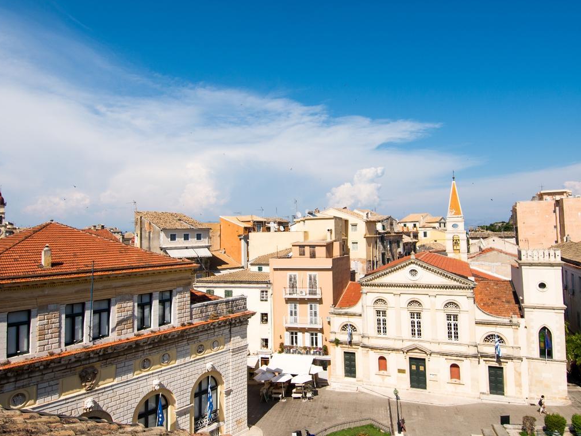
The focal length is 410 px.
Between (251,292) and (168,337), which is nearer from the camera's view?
(168,337)

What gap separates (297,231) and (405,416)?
2394cm

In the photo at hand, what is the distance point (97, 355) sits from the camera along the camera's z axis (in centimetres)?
1629

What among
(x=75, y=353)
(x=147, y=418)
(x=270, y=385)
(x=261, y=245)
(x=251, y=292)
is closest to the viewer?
(x=75, y=353)

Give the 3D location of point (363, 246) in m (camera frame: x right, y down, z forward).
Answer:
(9.27, 3.64, 52.50)

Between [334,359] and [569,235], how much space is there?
1265 inches

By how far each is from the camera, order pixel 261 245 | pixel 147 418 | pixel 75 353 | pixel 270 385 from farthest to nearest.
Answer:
1. pixel 261 245
2. pixel 270 385
3. pixel 147 418
4. pixel 75 353

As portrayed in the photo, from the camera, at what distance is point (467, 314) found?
30.6 meters

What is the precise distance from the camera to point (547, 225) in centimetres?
5010

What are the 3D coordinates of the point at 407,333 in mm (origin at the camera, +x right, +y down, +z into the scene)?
(9129, 9032, 32260)

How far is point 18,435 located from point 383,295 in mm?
29315

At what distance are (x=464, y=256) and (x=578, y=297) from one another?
15348 millimetres

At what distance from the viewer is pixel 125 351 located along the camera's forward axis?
17312 millimetres

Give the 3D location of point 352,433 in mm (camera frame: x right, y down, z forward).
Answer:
(3653, 12699, 24492)

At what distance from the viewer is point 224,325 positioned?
2183 cm

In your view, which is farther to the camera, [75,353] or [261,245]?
[261,245]

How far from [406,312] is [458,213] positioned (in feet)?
74.6

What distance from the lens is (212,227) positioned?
57.7 metres

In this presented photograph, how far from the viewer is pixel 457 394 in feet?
101

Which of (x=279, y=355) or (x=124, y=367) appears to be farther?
(x=279, y=355)

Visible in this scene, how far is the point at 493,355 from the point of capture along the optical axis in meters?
29.8

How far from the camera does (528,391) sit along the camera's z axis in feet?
95.3

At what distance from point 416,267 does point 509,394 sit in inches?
424
